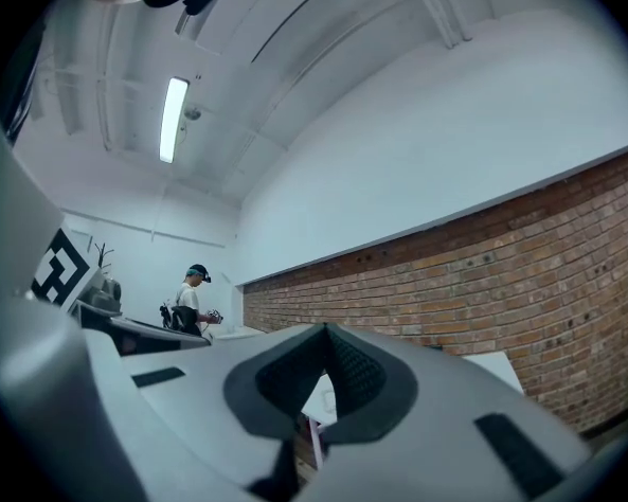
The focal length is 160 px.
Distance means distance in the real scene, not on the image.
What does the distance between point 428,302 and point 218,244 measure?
317.7 cm

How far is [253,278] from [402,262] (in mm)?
1775

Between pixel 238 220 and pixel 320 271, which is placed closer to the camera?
pixel 320 271

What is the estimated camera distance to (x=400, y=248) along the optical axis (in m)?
0.878

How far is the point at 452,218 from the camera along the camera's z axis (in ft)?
1.984

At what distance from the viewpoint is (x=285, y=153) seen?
2.056 meters

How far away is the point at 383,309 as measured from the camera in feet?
2.923

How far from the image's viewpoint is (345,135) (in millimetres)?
1178

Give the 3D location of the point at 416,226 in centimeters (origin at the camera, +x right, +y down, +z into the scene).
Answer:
(50.7, -12.1, 69.7)

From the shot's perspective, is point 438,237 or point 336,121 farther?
point 336,121

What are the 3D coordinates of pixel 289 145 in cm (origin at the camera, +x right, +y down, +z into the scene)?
(-36.1, -147.6, 199.9)

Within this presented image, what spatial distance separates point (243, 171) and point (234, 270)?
5.665ft

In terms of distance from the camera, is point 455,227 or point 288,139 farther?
point 288,139

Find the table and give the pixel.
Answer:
(494, 369)

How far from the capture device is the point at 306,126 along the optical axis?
5.737 feet

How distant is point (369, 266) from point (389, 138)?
87.8cm

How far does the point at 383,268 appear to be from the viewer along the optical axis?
3.089 ft

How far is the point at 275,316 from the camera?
1.759 meters
